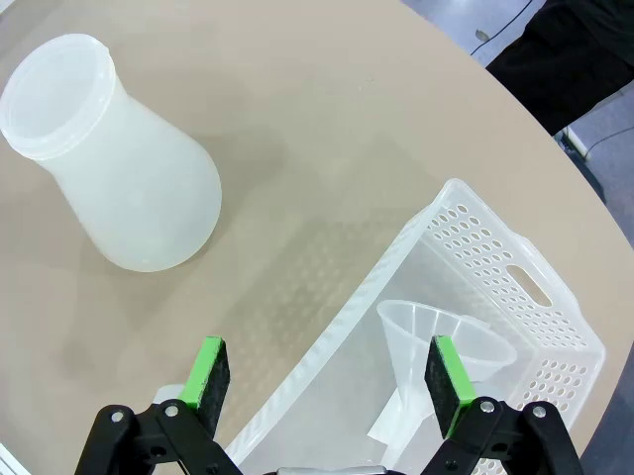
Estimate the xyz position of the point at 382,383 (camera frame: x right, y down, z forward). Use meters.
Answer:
(0.049, 0.111, 0.263)

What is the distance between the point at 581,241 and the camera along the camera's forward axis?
32.1 cm

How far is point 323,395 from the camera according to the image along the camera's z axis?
254 mm

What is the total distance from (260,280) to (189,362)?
8.1 centimetres

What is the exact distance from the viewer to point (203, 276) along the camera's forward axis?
250mm

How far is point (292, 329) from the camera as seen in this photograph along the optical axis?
0.841 ft

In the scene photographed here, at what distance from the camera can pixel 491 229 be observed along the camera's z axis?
0.219 meters

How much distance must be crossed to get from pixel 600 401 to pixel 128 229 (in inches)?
19.57

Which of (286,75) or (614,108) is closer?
(286,75)

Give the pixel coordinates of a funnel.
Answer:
(406, 332)

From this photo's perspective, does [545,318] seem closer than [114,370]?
No

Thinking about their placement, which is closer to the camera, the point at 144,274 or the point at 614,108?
the point at 144,274

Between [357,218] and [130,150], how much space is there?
0.603 ft

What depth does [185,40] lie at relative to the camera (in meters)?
0.271

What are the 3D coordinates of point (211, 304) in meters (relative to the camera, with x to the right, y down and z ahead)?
(-0.078, 0.045, 0.248)

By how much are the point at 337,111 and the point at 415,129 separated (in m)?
0.071

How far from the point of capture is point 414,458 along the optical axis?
0.848 feet

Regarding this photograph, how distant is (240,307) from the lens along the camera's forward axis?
9.92 inches
